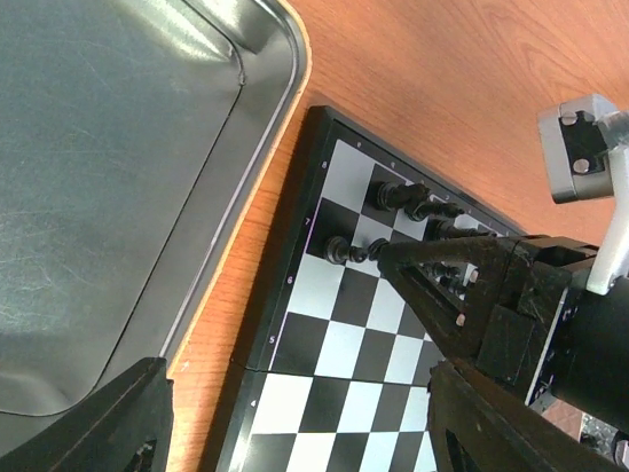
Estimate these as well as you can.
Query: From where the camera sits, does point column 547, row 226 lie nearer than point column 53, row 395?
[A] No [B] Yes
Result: A
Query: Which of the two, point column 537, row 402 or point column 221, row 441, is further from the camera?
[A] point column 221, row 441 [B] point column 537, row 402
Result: A
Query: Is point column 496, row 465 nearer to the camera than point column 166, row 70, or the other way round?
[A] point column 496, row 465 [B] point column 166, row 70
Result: A
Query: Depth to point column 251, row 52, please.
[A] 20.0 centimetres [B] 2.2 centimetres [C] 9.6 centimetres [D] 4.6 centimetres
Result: A
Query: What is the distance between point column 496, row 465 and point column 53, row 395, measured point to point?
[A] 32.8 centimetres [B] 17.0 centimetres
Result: B
